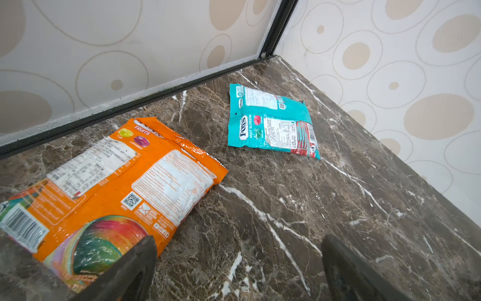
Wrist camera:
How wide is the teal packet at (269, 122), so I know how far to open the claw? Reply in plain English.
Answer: Approximately 148 millimeters.
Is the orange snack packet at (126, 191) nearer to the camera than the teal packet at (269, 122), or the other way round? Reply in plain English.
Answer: The orange snack packet is closer to the camera.
